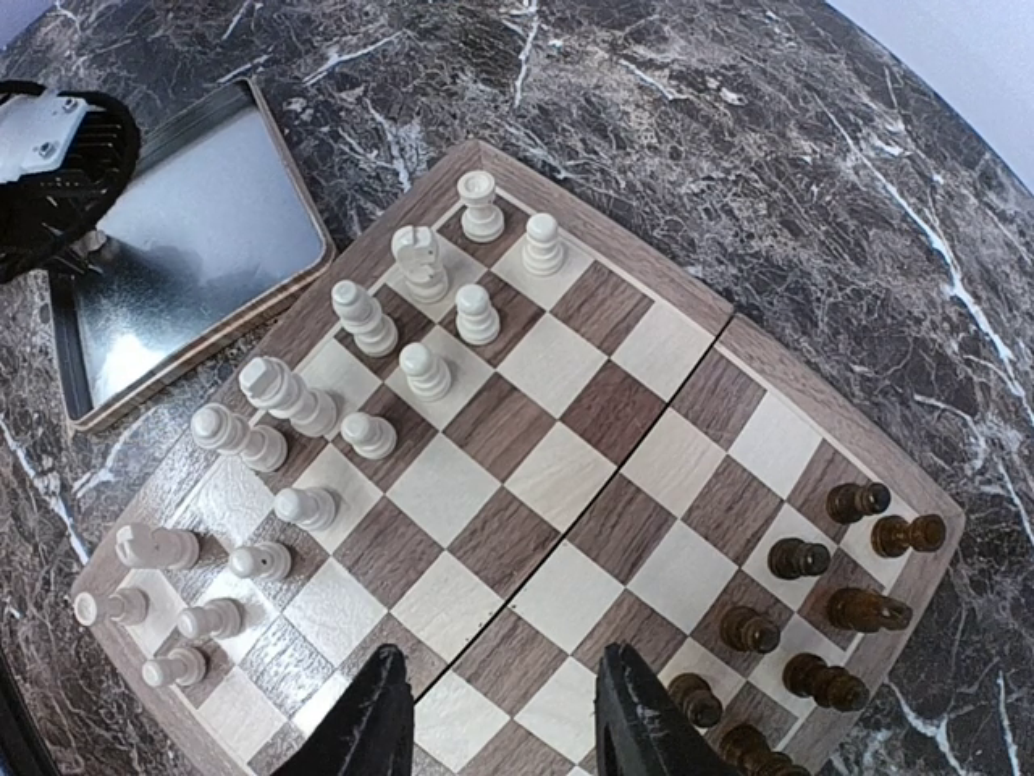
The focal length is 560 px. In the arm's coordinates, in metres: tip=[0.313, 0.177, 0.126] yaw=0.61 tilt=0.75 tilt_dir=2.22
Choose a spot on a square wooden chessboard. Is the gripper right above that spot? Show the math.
Square wooden chessboard: pixel (605, 477)
Spot straight below the gripper: (513, 618)
Offset right in the picture ≈ 0.033 m
Offset up in the picture ≈ 0.049 m
Picture right, in the arm's axes = (cos(yaw), sin(yaw)) = (cos(0.61), sin(0.61)) = (0.820, 0.573)
Picture up, in the arm's axes = (-sin(yaw), cos(yaw)) = (-0.573, 0.820)
Move = offset right * picture right + offset up * picture up = 0.033 * (0.820, 0.573) + 0.049 * (-0.573, 0.820) = (-0.001, 0.059) m
Goal = tip + move = (0.313, 0.177) + (-0.001, 0.059) = (0.312, 0.236) m
Length of the move = sqrt((-0.001)^2 + 0.059^2) = 0.059 m
Lined up (within 0.02 m)? 0.059 >= 0.02, so no
